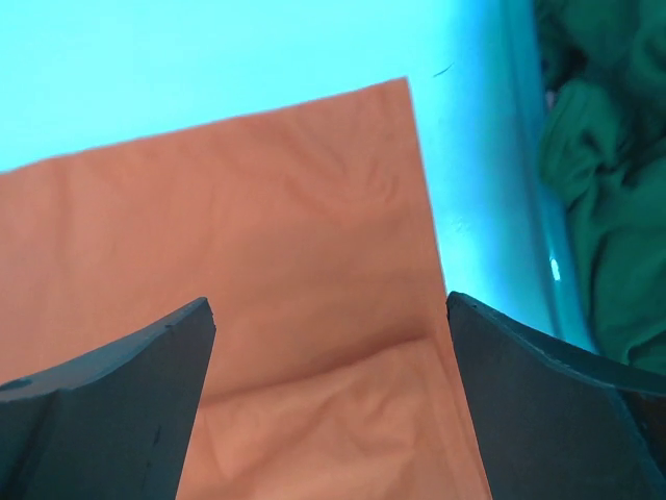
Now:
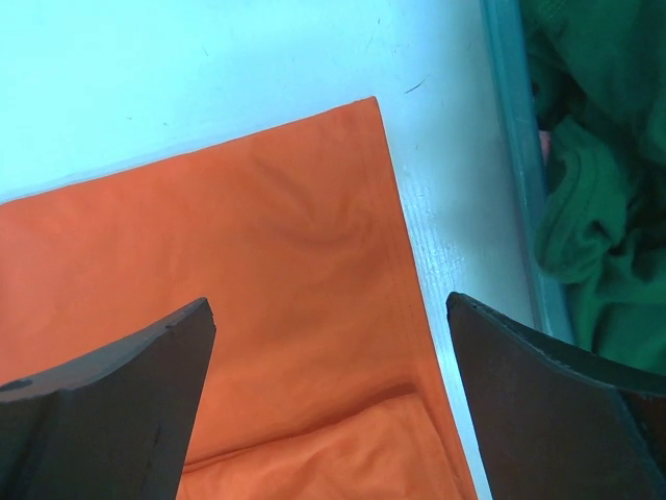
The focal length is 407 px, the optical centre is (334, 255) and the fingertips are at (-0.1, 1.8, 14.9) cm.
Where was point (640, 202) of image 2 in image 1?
[631, 141]
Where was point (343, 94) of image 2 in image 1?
[379, 75]
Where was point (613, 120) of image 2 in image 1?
[606, 65]
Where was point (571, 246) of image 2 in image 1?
[567, 156]
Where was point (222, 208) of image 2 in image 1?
[264, 166]
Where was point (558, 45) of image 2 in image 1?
[561, 16]
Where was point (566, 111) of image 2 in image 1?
[571, 77]
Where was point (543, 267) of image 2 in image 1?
[543, 181]
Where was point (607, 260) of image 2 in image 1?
[601, 179]
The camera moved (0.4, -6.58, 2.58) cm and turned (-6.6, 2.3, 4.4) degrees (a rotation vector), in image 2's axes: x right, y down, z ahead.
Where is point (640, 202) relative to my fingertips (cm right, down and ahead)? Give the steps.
In image 1: (631, 141)
Lens distortion: small
Without the rotation = (631, 141) rotated by (6.6, -2.3, -4.4) degrees = (607, 70)
Parallax in y = 70 - 202 = -132 px
Pixels from centre = 70 - 255 = -185 px
Depth = (focal length × move down - pixels from centre × move ahead) / parallax = (407 × (-6.58) - (-185) × 2.58) / (-132) = (-2678.06 - (-477.3)) / (-132) = -2200.76 / (-132) = 16.7 cm
Right of the camera = (x - centre x) × depth / focal length = (640 - 334) × 16.7 / 407 = 12.6 cm
Down from the camera = (y - centre y) × depth / focal length = (202 - 255) × 16.7 / 407 = -2.2 cm
From the fingertips = (right, down, depth) - fingertips = (12.6, -2.2, 16.7) - (-0.1, 1.8, 14.9) = (12.7, -4.0, 1.8) cm
Between the fingers? no
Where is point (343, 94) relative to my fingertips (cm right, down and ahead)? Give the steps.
In image 1: (379, 75)
Lens distortion: small
Without the rotation = (379, 75) rotated by (6.6, -2.3, -4.4) degrees = (348, 14)
Parallax in y = 14 - 94 = -80 px
Pixels from centre = 14 - 255 = -241 px
Depth = (focal length × move down - pixels from centre × move ahead) / parallax = (407 × (-6.58) - (-241) × 2.58) / (-80) = (-2678.06 - (-621.78)) / (-80) = -2056.28 / (-80) = 25.7 cm
Right of the camera = (x - centre x) × depth / focal length = (343 - 334) × 25.7 / 407 = 0.6 cm
Down from the camera = (y - centre y) × depth / focal length = (94 - 255) × 25.7 / 407 = -10.2 cm
From the fingertips = (right, down, depth) - fingertips = (0.6, -10.2, 25.7) - (-0.1, 1.8, 14.9) = (0.7, -12.0, 10.8) cm
Between the fingers? no
